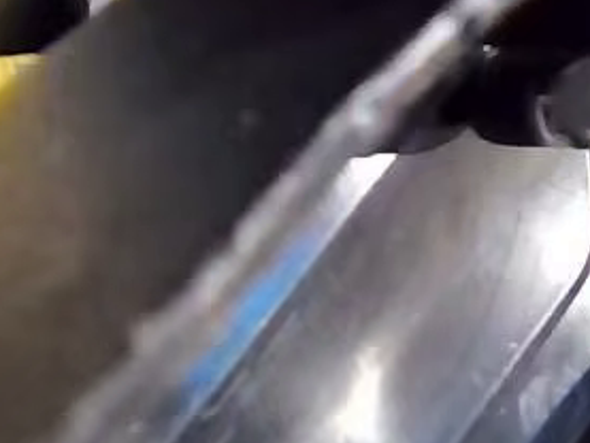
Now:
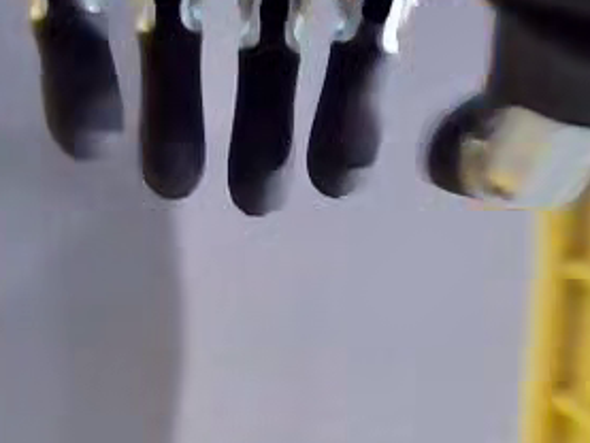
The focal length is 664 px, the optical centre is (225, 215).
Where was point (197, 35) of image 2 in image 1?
moved
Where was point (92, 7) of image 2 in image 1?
moved
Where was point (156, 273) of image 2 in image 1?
hidden
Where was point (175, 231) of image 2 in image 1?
hidden
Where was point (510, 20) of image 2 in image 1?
on the gripper
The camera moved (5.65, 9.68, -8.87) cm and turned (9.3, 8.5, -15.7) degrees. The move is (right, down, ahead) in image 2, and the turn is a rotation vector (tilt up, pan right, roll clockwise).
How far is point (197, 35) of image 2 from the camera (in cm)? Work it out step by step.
Match in image 1: it moved, so can't triangulate
Depth by eye ≈ 12.9 cm
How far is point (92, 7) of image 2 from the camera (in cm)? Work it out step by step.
Match in image 1: it moved, so can't triangulate
Depth by eye ≈ 13.0 cm
